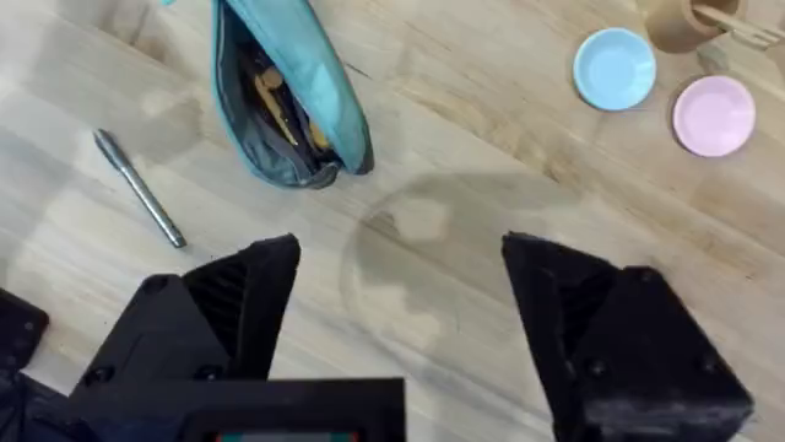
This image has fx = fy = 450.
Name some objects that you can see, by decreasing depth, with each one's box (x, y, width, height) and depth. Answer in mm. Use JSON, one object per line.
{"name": "silver pen", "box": [93, 129, 93, 119], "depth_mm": 450}
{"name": "pink round plate", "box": [673, 76, 83, 81], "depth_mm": 445}
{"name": "blue round plate", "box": [573, 28, 83, 82], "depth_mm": 440}
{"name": "teal pencil case", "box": [212, 0, 162, 188], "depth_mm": 431}
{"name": "wooden cup", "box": [645, 0, 101, 53], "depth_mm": 412}

